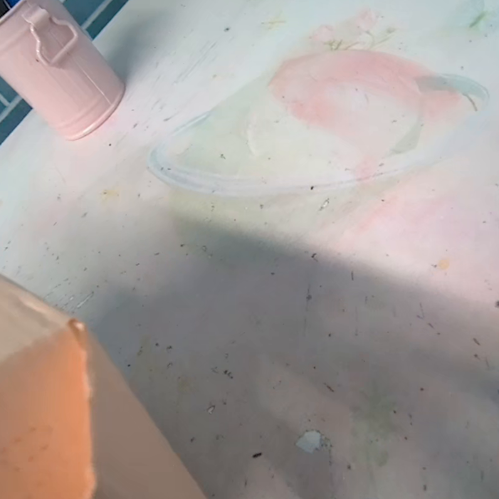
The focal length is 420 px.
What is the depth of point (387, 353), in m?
0.210
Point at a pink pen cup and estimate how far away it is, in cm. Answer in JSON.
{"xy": [37, 48], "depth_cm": 40.1}
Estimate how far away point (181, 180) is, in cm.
35.3
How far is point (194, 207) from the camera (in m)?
0.329
